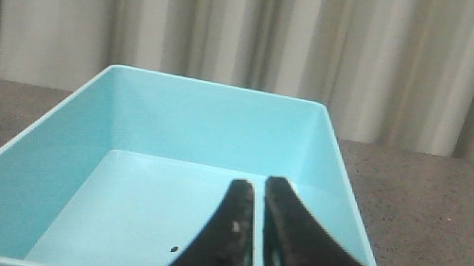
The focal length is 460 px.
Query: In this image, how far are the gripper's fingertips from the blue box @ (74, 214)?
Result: 34.6 cm
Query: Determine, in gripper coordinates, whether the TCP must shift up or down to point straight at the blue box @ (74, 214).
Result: down
